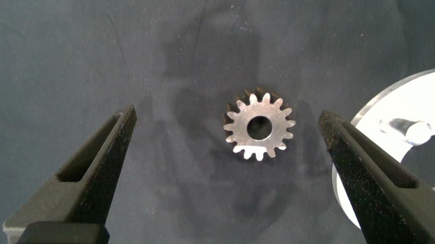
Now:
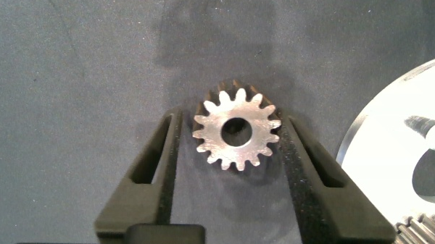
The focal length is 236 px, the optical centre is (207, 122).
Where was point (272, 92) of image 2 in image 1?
[284, 97]
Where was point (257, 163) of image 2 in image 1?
[273, 155]
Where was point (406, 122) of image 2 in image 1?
[390, 123]
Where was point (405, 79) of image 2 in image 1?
[391, 89]
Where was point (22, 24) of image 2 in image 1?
[83, 35]
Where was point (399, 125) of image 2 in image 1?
[386, 127]
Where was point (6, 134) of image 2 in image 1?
[56, 125]
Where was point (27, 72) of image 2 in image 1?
[81, 73]
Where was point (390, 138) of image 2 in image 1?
[379, 138]
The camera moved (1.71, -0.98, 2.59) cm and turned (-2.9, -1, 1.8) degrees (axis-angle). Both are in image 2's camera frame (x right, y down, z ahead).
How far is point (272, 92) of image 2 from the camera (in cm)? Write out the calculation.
In image 1: (284, 97)
Lens distortion: small
With the camera's turn undone = (284, 97) rotated by (2.9, 1, -1.8) degrees = (288, 82)
Disparity in x = 288 - 272 = 16 px
Pixels from centre = 288 - 207 = 81 px
Depth = (focal length * move right - pixels from centre * move ahead) / disparity = (236 * 1.71 - 81 * 2.59) / 16 = (403.56 - 209.79) / 16 = 193.77 / 16 = 12.1 cm
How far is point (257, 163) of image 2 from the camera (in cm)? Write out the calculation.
In image 1: (273, 155)
Lens distortion: small
With the camera's turn undone = (273, 155) rotated by (2.9, 1, -1.8) degrees = (278, 141)
Disparity in y = 141 - 163 = -22 px
Pixels from centre = 141 - 122 = 19 px
Depth = (focal length * move down - pixels from centre * move ahead) / disparity = (236 * (-0.98) - 19 * 2.59) / (-22) = (-231.28 - 49.21) / (-22) = -280.49 / (-22) = 12.7 cm
